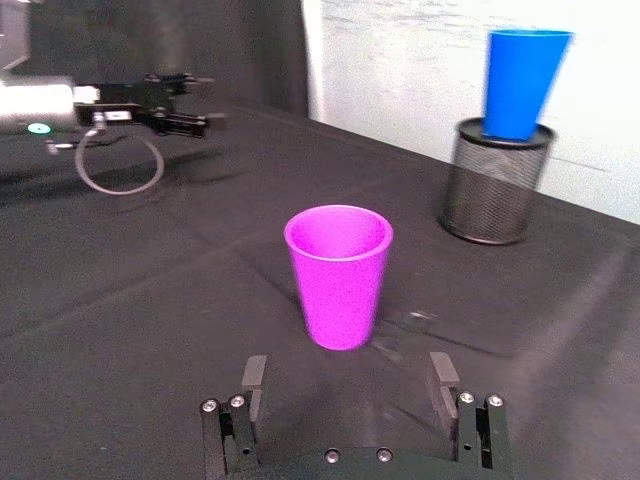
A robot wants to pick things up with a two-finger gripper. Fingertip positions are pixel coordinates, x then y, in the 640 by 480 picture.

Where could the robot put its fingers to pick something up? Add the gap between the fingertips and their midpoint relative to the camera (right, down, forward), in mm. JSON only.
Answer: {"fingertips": [[271, 268], [405, 269]], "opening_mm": 86, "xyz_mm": [12, 18, 253]}

